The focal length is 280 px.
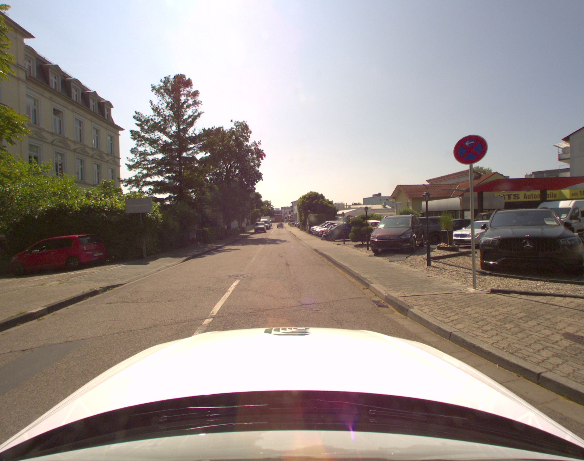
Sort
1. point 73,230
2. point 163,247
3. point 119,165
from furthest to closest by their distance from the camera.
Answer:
point 119,165
point 163,247
point 73,230

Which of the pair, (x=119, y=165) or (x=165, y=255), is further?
(x=119, y=165)

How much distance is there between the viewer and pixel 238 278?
7881 millimetres

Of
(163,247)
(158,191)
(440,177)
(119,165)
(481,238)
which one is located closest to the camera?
(481,238)

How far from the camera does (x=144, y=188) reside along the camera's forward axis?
2526cm

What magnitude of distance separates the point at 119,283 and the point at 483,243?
10036 mm

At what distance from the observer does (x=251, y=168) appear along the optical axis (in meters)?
34.8

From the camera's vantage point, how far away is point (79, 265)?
11.1 meters

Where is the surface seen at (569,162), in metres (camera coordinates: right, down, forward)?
(43.11, -10.44, 44.39)

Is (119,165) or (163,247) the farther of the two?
(119,165)

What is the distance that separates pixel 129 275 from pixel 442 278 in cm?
919

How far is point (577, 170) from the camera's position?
1609 inches

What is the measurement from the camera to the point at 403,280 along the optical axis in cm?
701

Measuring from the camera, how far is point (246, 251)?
655 inches

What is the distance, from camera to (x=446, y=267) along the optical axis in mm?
8151

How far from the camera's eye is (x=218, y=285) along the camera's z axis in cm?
714

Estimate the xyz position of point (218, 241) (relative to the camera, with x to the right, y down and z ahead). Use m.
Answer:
(-7.28, 1.08, 27.04)

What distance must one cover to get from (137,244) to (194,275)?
657 cm

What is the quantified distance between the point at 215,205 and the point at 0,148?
63.8 feet

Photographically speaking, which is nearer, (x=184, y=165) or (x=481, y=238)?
(x=481, y=238)

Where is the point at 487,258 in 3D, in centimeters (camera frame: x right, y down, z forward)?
(511, 71, 750)

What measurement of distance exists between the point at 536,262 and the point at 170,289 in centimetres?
886

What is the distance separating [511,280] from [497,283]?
21.6 inches
